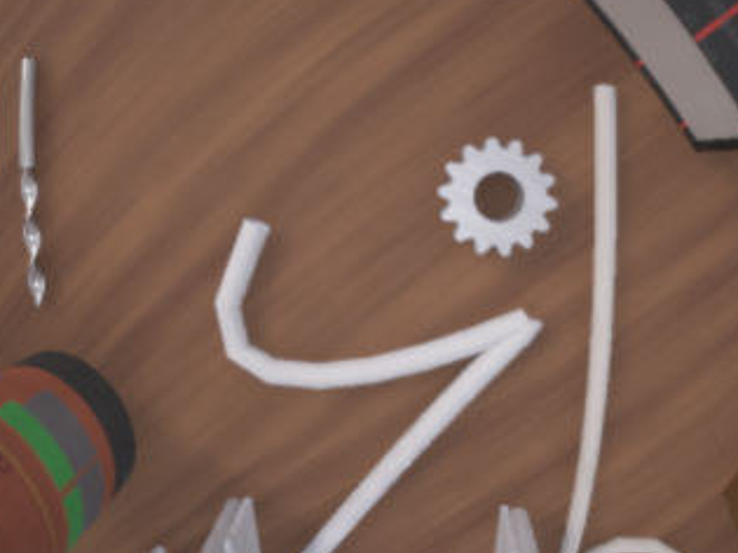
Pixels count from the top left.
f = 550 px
[request] Camera-to-pixel x=183, y=385 range?
[A] 375 mm [B] 237 mm [C] 150 mm [D] 592 mm
[reply] [C]
[request] What's the camera depth reading for the gear near x=528, y=195?
[A] 52 mm [B] 125 mm [C] 81 mm [D] 34 mm
[reply] [B]
[request] Distance between pixel x=568, y=165 and the gear near x=528, y=195 please
[A] 17 mm [B] 29 mm
[reply] [A]
[request] distance camera pixel x=223, y=87
[A] 291 mm [B] 628 mm [C] 135 mm
[reply] [C]
[request] If I'm looking through this camera, how far away is pixel x=439, y=130?
[A] 133 mm [B] 240 mm [C] 432 mm
[reply] [A]
